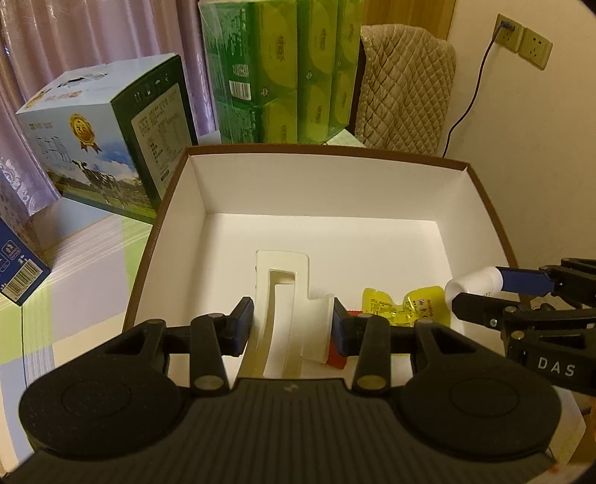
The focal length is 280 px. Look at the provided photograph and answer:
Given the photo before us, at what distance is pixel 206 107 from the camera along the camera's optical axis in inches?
46.56

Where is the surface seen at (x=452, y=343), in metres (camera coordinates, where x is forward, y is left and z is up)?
(0.076, -0.054, -0.036)

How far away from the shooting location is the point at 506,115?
1.771 ft

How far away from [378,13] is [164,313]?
0.67 m

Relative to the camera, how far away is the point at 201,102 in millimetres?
1159

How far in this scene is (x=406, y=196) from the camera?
33.9 cm

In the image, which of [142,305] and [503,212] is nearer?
[142,305]

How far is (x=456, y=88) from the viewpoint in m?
0.65

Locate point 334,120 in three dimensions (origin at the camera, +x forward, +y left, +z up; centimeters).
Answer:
(46.4, -7.8, 20.8)

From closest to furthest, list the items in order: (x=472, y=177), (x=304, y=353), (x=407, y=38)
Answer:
(x=304, y=353) → (x=472, y=177) → (x=407, y=38)

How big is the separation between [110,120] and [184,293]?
0.20 meters

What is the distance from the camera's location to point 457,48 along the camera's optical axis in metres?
0.56

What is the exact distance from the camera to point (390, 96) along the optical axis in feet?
1.82

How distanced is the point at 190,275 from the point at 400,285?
10.00 inches

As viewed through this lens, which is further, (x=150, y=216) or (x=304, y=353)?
(x=150, y=216)

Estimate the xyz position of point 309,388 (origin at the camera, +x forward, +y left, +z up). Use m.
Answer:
(0.058, -0.004, -0.036)

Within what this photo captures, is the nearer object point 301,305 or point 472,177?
point 301,305

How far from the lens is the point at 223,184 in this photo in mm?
330

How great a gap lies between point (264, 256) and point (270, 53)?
9.76 inches

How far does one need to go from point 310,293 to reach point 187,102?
0.29m

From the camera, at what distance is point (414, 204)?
1.151 ft

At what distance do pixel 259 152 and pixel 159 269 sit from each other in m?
0.16

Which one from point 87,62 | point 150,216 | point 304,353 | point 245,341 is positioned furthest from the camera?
point 87,62
